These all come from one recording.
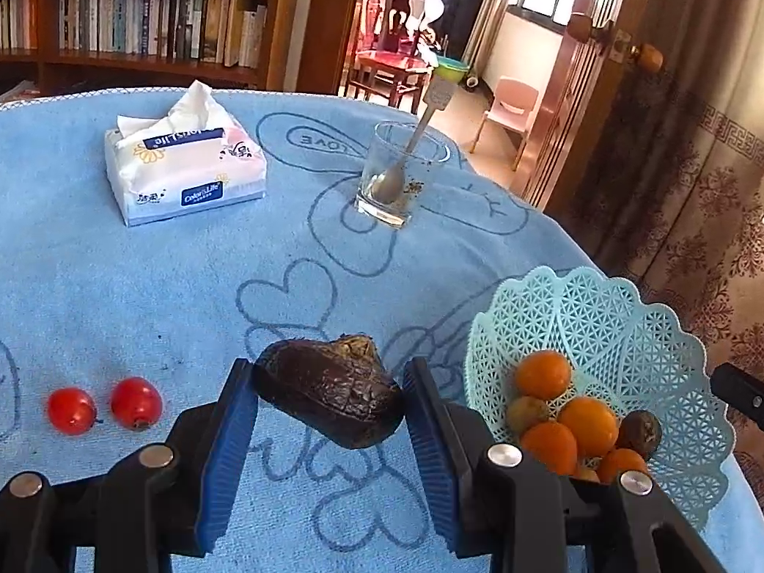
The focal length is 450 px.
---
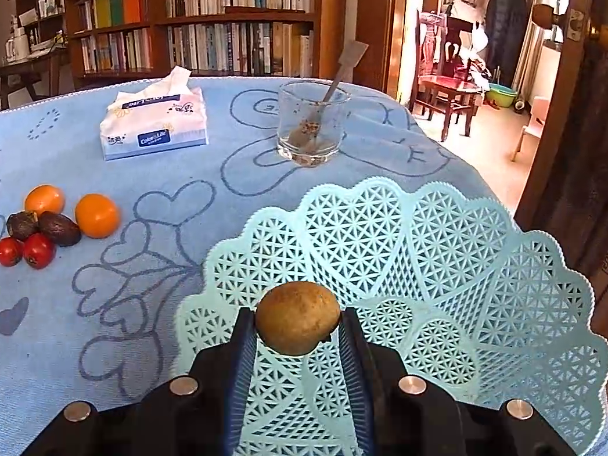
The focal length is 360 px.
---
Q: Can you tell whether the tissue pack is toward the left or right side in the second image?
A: left
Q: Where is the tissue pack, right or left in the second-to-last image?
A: left
